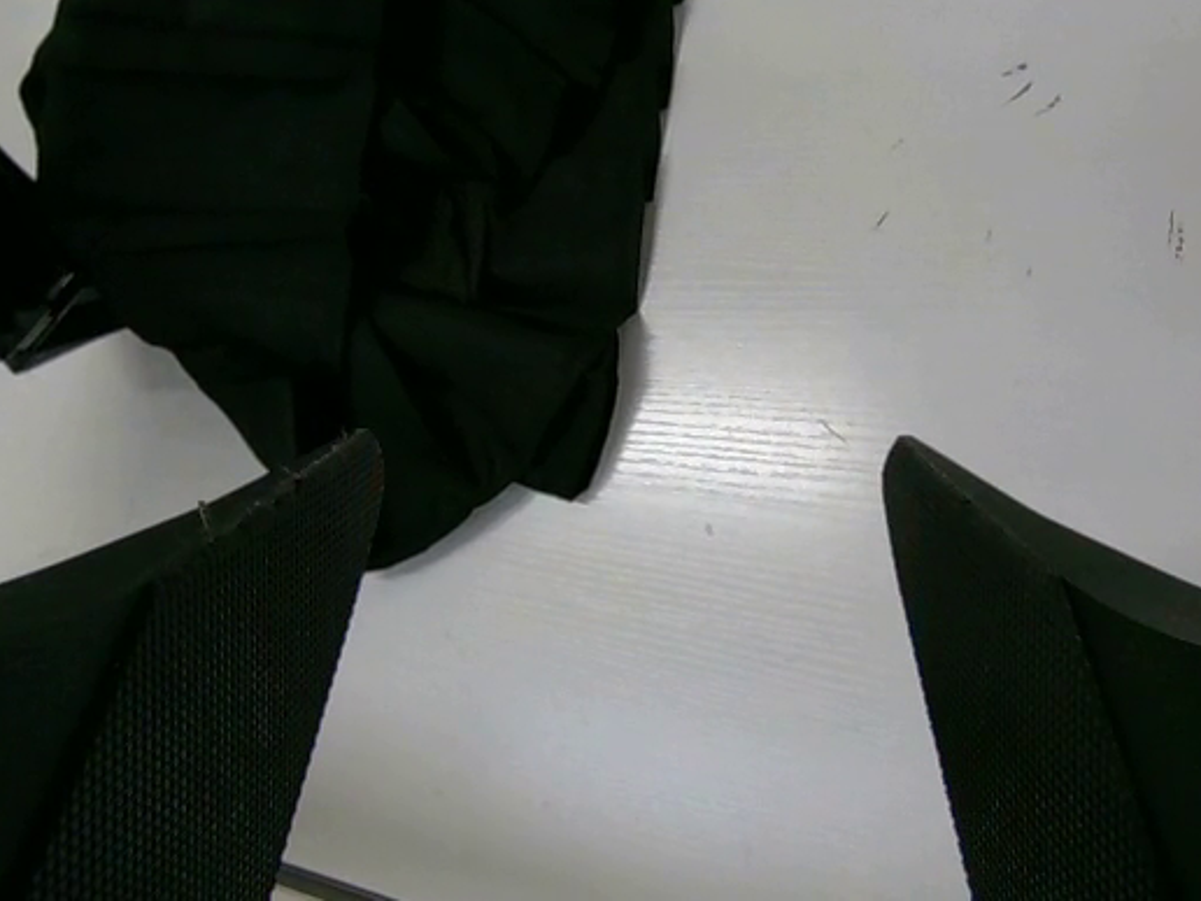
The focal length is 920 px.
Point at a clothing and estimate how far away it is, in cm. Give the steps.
Location: (347, 157)
Endpoints: (45, 203), (639, 268)
Apparent span = sqrt((639 - 45)^2 + (268 - 203)^2) = 598 px
Real span: about 31.4 cm
Distance from the camera = focal length * real span / apparent span = 920 * 31.4 / 598 = 48.3 cm
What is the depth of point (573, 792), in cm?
41.9
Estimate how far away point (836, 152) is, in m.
0.425
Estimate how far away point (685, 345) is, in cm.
43.7
